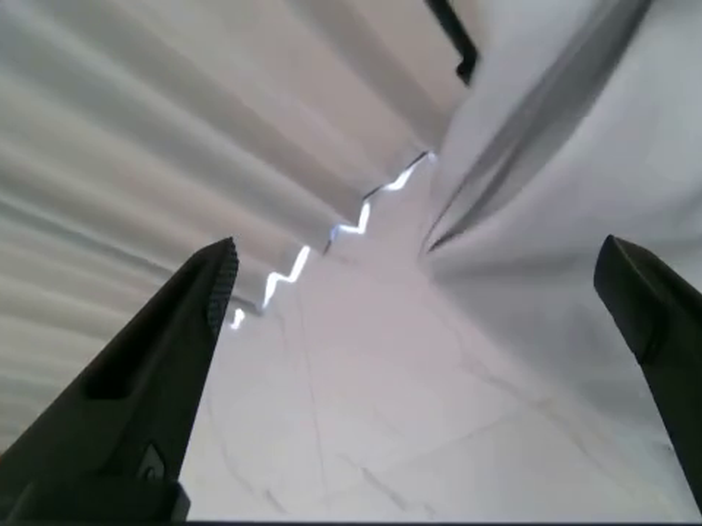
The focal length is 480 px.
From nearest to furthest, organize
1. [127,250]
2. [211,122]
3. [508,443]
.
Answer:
[508,443]
[211,122]
[127,250]

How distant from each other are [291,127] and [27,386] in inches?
64.61

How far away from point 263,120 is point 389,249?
0.56 meters

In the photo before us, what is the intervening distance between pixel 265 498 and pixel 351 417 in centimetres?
39.4

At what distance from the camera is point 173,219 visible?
1506 mm

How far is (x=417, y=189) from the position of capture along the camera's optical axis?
1.59m

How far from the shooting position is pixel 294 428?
1.53 meters

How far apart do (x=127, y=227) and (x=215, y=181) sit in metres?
0.32

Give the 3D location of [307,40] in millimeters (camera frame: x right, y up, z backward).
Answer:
(-104, 553, -1179)

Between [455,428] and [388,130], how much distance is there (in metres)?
0.89

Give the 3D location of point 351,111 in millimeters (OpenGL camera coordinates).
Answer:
(5, 440, -1378)

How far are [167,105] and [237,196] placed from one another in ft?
1.12

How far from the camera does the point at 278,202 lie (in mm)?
1566

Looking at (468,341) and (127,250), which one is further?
(127,250)

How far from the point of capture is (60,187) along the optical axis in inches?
52.64

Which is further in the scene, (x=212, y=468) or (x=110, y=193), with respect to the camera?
(x=212, y=468)

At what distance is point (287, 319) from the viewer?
1771mm

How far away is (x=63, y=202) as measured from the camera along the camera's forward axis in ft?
4.50

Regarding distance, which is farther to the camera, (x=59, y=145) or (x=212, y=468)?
(x=212, y=468)

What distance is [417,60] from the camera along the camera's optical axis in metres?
1.33

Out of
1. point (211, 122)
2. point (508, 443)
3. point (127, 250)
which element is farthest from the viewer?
point (127, 250)

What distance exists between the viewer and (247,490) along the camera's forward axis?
1.55 meters

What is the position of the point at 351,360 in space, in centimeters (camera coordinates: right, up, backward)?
(0.6, -30.6, -149.3)
